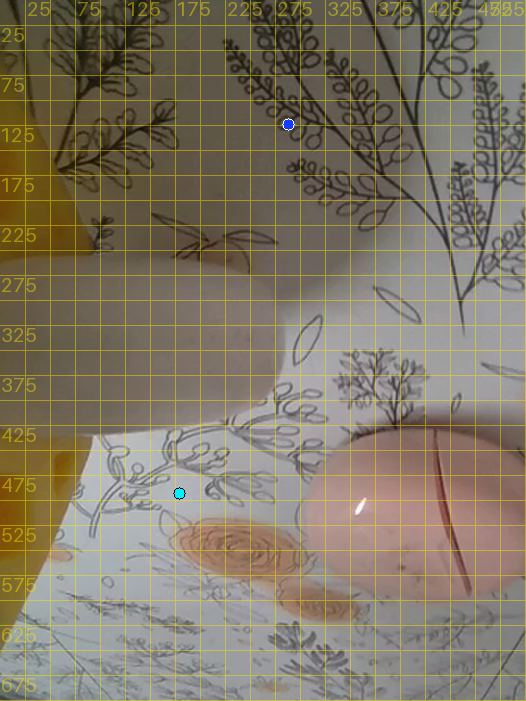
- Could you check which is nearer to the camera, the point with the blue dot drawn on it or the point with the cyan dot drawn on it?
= point with the blue dot drawn on it
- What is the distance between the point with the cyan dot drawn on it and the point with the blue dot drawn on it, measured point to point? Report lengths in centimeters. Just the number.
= 10.7
